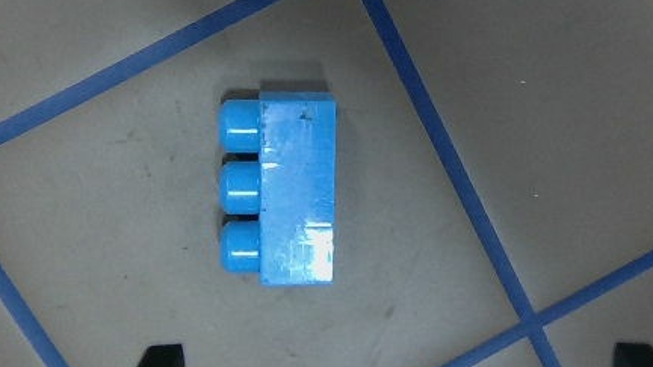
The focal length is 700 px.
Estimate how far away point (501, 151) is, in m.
0.392
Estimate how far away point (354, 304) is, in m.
0.395
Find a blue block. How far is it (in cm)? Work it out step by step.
Location: (286, 186)
Opposite edges: (277, 92), (277, 284)
Apparent size = 284 - 92 = 192 px
Physical size ≈ 9.6 cm
Distance from the camera = focal length · physical size / apparent size = 700 · 9.6 / 192 = 35.0 cm
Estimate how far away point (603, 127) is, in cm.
39.7
